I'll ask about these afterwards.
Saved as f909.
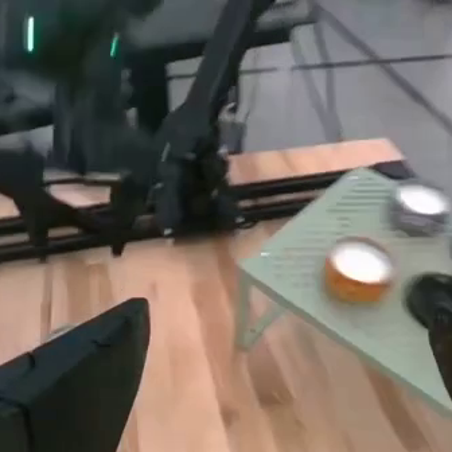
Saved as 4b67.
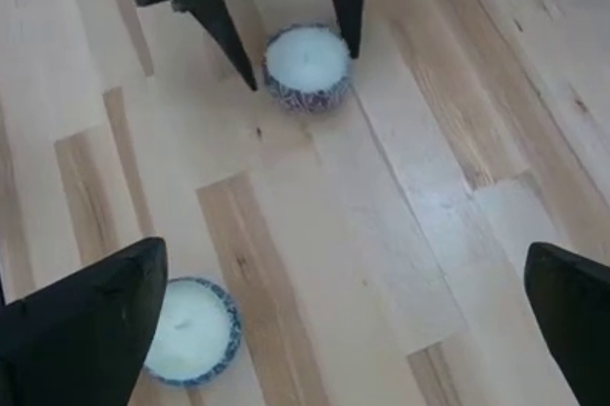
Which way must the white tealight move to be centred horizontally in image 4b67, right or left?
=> right
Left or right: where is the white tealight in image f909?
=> right
